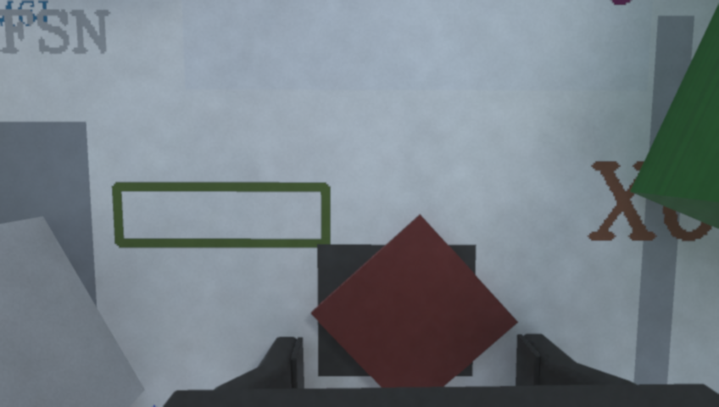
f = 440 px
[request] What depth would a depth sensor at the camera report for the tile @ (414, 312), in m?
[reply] 0.148 metres
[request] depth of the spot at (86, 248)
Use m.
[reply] 0.148 metres
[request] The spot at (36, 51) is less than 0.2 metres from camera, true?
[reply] yep
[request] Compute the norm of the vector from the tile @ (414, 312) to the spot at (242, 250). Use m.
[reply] 0.061 metres
